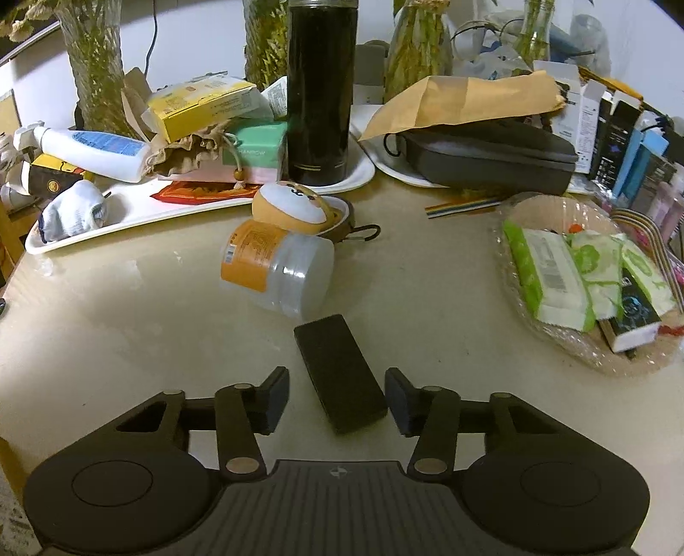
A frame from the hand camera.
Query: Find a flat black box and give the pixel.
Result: (340, 372)
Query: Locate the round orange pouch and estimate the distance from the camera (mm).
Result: (297, 208), 228 mm
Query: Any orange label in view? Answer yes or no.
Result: yes
